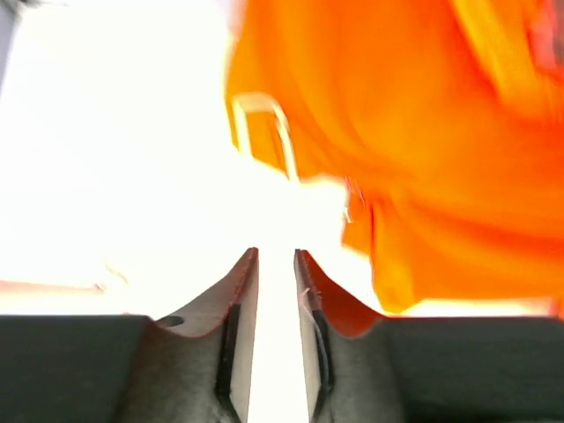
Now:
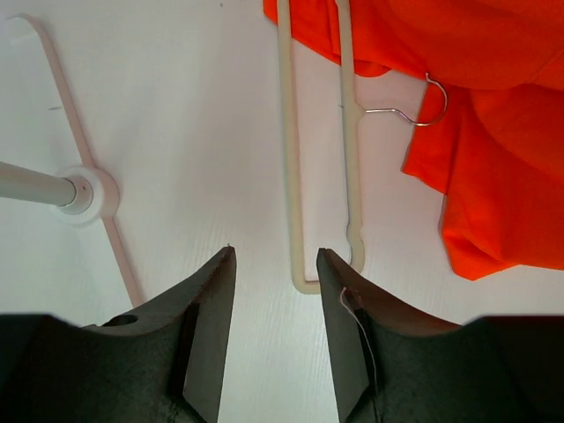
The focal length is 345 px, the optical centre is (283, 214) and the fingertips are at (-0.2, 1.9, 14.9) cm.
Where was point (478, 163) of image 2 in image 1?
[390, 241]
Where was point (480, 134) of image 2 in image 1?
[391, 220]
